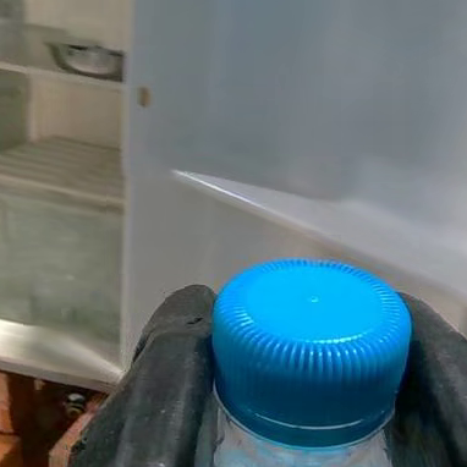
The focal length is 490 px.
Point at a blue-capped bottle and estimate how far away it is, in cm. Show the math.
Pixel: (313, 333)
Endpoints: (221, 422), (385, 422)
Apparent span = 385 − 221 = 164 px
True span ≈ 2.4 cm
Depth = focal length × true span ÷ apparent span = 490 × 2.4 ÷ 164 = 7.2 cm
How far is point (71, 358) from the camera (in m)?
0.776
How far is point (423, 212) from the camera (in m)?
0.339
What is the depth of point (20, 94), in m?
0.867
